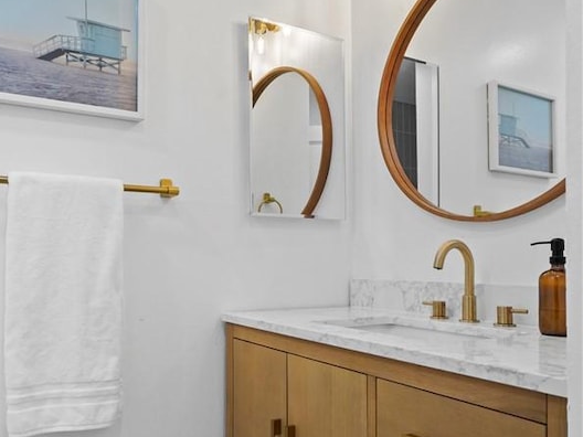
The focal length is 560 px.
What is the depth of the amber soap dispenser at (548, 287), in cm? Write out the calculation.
Opposite edges: (547, 240), (552, 336)
Physical size ≈ 22.2 cm
Apparent size = √((552 - 547)² + (336 - 240)²) = 96 px
Depth = focal length × physical size / apparent size = 560 × 22.2 / 96 = 129.5 cm
